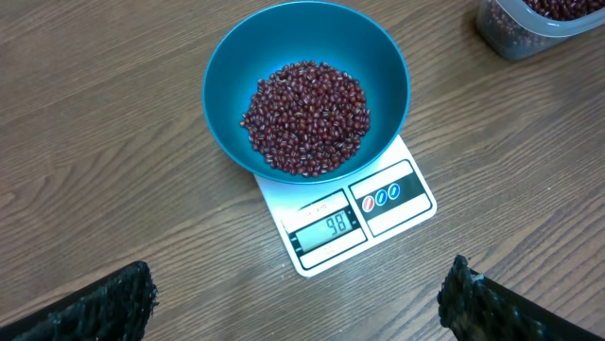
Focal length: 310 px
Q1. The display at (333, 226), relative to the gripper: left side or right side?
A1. Hmm, right.

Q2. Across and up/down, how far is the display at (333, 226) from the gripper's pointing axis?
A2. To center the display at (333, 226) on the tool axis, the gripper moves 2.9 cm right and 10.6 cm down.

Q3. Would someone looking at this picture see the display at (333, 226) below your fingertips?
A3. No.

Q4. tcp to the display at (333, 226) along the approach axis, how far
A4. About 17.2 cm, forward only.

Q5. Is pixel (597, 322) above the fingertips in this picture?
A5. No.

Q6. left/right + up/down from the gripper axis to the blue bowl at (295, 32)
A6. To center the blue bowl at (295, 32) on the tool axis, the gripper moves 0.8 cm left and 6.2 cm up.

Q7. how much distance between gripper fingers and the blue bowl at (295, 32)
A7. The fingertips are 26.0 cm from the blue bowl at (295, 32).

